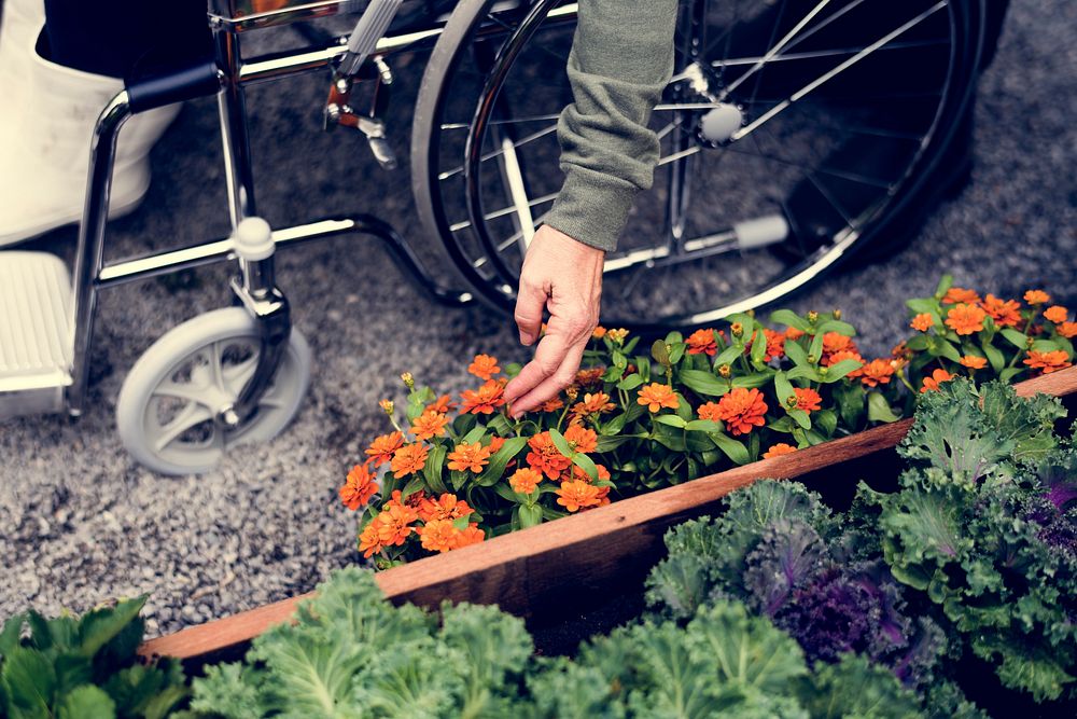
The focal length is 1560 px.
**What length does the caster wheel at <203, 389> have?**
21 centimeters

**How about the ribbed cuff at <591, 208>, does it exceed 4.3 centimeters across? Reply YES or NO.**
YES

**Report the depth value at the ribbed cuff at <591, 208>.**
131 centimeters

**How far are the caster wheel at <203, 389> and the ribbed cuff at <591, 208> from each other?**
50 centimeters

